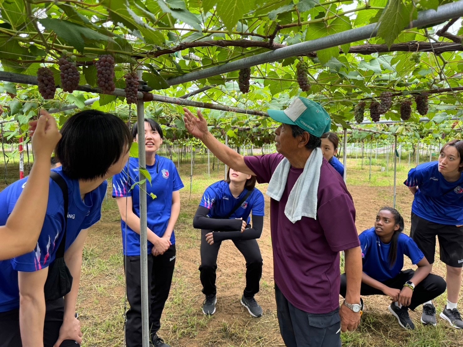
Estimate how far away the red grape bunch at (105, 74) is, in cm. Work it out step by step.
Edge pixels: (105, 54), (106, 93)
Real size: about 13.7 cm
Apparent size = sqrt((106 - 105)^2 + (93 - 54)^2) = 39 px
Focal length: about 300 px
Depth = focal length * real size / apparent size = 300 * 13.7 / 39 = 105.4 cm
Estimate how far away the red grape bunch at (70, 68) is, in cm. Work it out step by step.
Edge pixels: (65, 50), (71, 92)
Real size: about 14.3 cm
Apparent size = sqrt((71 - 65)^2 + (92 - 50)^2) = 42 px
Depth = focal length * real size / apparent size = 300 * 14.3 / 42 = 102.1 cm
